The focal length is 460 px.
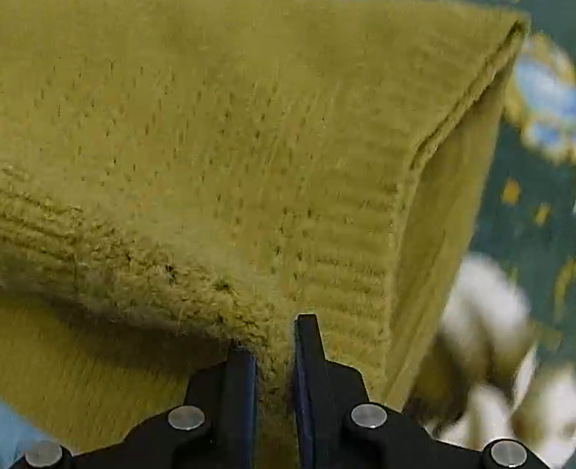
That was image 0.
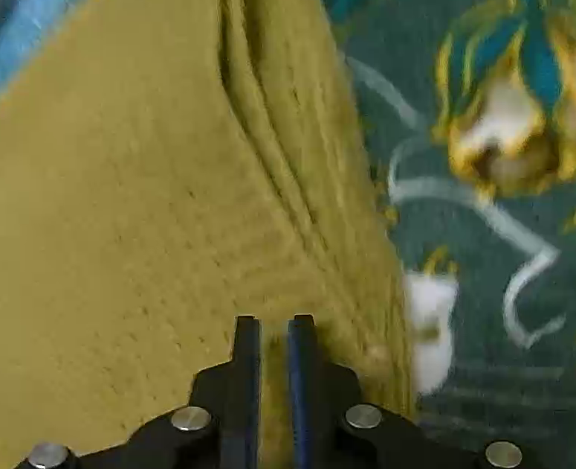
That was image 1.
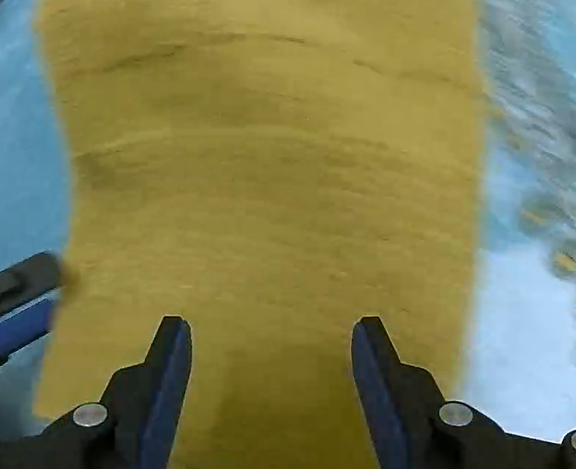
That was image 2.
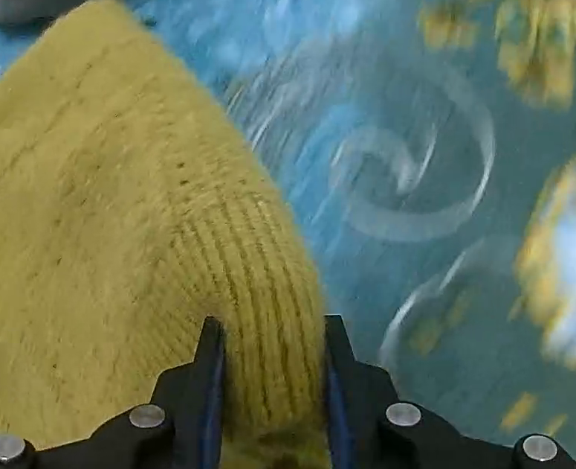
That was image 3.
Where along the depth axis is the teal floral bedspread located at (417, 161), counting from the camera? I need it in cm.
20.3
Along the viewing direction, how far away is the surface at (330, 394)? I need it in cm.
9.9
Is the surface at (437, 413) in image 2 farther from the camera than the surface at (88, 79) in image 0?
No.
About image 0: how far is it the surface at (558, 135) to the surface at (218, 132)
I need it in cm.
19.0
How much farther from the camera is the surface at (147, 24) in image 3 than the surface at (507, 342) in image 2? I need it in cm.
7.3
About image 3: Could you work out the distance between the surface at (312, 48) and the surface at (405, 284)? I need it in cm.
12.9
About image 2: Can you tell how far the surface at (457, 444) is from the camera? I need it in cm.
7.1
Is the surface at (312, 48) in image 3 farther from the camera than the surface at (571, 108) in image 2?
Yes.
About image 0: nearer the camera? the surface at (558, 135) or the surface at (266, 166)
surface at (266, 166)
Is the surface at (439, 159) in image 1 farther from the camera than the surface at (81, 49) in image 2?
No.
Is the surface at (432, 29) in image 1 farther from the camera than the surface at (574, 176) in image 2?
No.
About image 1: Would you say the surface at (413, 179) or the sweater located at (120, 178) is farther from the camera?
sweater located at (120, 178)
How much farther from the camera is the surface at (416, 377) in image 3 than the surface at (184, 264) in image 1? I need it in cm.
2.6
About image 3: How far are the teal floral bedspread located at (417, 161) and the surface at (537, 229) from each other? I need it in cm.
6.4
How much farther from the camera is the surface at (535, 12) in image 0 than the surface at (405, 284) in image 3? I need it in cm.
5.6
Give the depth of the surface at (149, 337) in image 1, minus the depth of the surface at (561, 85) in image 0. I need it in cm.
-6.3
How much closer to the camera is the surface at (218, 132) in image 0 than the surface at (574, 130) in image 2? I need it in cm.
4.5
